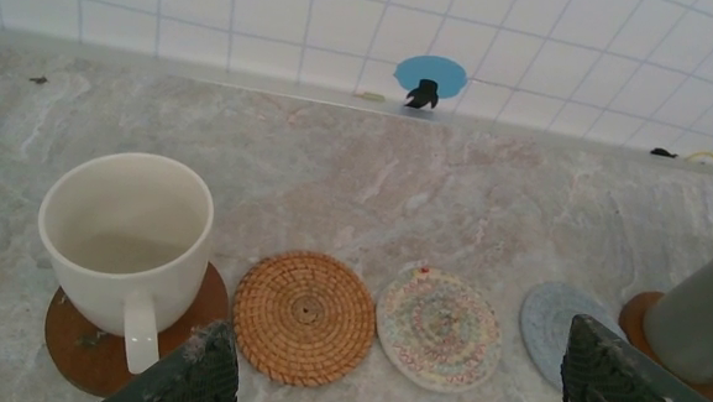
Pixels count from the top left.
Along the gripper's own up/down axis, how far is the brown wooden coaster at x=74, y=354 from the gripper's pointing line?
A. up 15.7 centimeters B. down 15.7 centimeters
B
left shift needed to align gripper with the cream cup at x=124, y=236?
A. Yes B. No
A
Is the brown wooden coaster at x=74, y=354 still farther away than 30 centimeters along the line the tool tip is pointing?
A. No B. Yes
A
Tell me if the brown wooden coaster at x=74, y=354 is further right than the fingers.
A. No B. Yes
A
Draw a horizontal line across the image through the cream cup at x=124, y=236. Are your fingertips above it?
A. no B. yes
A
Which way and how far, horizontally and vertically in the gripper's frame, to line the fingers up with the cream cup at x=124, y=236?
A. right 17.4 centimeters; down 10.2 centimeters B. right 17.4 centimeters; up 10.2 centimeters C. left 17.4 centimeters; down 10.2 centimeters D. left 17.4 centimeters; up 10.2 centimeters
C
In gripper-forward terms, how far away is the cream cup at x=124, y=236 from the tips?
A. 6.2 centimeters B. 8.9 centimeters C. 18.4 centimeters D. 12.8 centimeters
C
